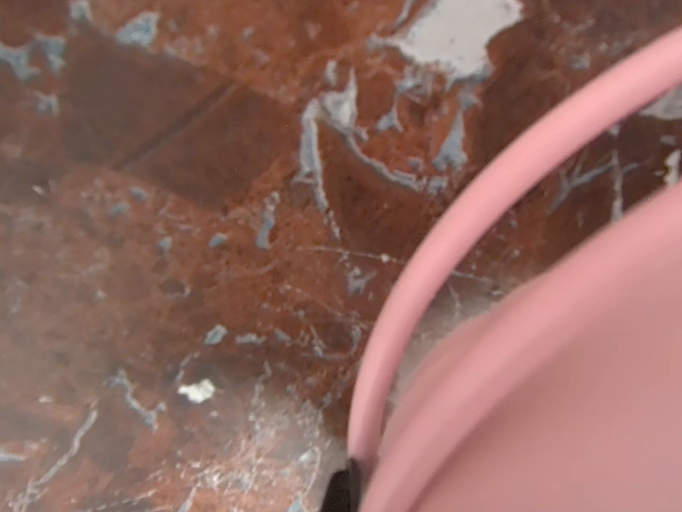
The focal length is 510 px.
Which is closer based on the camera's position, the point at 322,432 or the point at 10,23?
the point at 10,23

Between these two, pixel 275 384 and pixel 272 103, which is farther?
pixel 275 384

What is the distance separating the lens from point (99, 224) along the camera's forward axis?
0.08m

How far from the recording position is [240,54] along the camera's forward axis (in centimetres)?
7.3

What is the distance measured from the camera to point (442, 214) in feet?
0.29

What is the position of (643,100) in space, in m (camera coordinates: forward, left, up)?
(0.078, -0.049, 0.023)

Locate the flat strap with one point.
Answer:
[608, 282]

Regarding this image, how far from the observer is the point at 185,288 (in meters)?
0.09

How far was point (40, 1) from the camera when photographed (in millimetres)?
68

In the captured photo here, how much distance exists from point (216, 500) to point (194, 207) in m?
0.06

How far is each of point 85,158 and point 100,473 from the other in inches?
2.49

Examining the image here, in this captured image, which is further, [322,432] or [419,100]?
[322,432]

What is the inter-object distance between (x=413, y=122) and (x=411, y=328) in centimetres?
3.6

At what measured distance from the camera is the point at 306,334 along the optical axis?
97 millimetres

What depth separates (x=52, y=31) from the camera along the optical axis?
70 millimetres

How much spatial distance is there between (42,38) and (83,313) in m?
0.04

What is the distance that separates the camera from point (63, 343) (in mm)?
94

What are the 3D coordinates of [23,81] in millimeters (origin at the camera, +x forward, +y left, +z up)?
(73, 45, 23)
